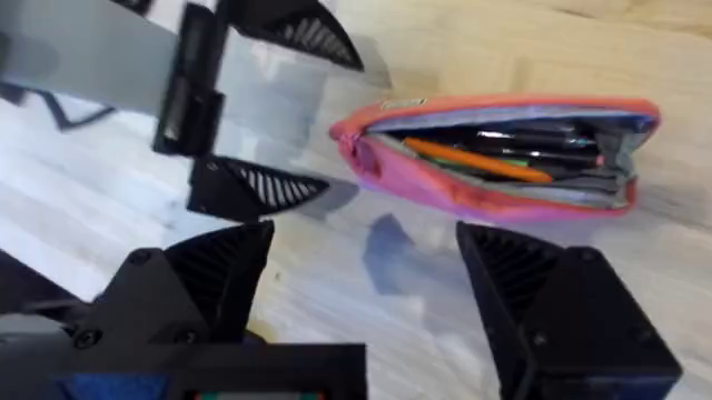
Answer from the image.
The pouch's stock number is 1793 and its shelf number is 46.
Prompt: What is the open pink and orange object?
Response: A zippered pencil case

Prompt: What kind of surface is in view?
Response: A light wooden surface

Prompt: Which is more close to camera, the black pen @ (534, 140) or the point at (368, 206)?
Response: the black pen @ (534, 140)

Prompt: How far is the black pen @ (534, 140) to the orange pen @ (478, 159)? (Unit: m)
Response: approximately 0.042 m

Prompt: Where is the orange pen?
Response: Inside the open pouch

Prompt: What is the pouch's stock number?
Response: 1793

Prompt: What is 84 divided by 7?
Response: 84 divided by 7 is 12.

